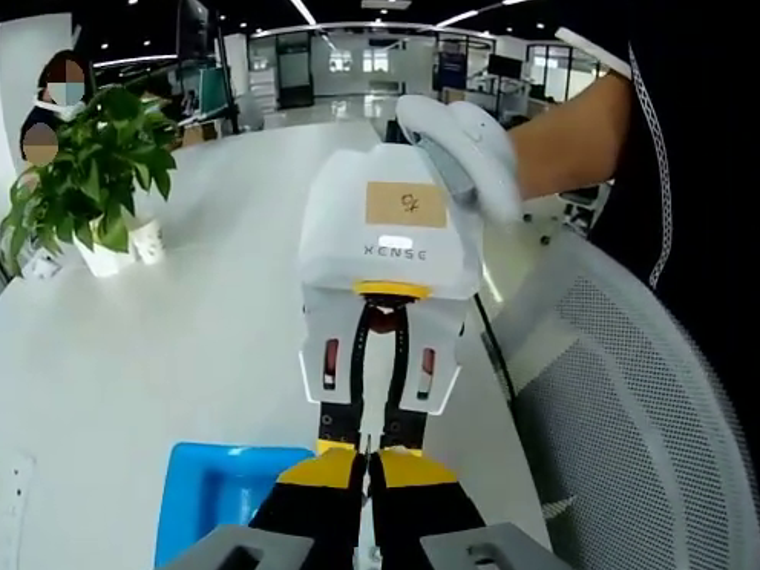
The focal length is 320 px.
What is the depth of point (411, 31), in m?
3.871
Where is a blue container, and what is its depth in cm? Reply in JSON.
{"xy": [216, 486], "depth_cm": 23.3}
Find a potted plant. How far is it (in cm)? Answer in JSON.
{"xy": [98, 210], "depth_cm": 38.0}
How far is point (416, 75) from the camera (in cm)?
439.5
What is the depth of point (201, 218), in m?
0.636
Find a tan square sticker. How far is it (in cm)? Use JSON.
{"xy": [414, 204], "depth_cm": 9.8}
